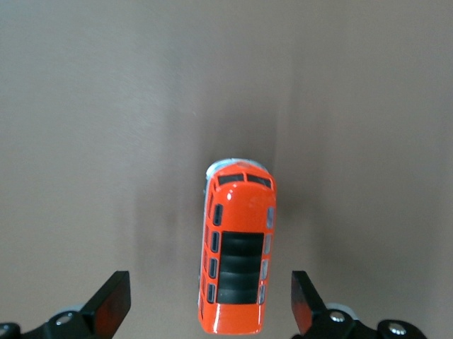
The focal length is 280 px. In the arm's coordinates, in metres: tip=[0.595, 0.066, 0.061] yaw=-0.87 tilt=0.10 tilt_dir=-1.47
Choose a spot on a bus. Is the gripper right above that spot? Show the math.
Bus: at (238, 251)
Spot straight below the gripper: (211, 276)
Error right in the picture ≈ 0.017 m
Error up in the picture ≈ 0.016 m
Picture right, in the arm's axes = (cos(yaw), sin(yaw)) = (cos(-0.87), sin(-0.87)) = (0.645, -0.764)
Picture up, in the arm's axes = (-sin(yaw), cos(yaw)) = (0.764, 0.645)
Move = error right × picture right + error up × picture up = 0.017 × (0.645, -0.764) + 0.016 × (0.764, 0.645) = (0.023, -0.003) m
New position = tip + move = (0.595, 0.066) + (0.023, -0.003) = (0.618, 0.063) m
Distance to move = √(0.023² + (-0.003)²) = 0.023 m
Lined up (within 0.02 m)? 0.023 ≥ 0.02, so no
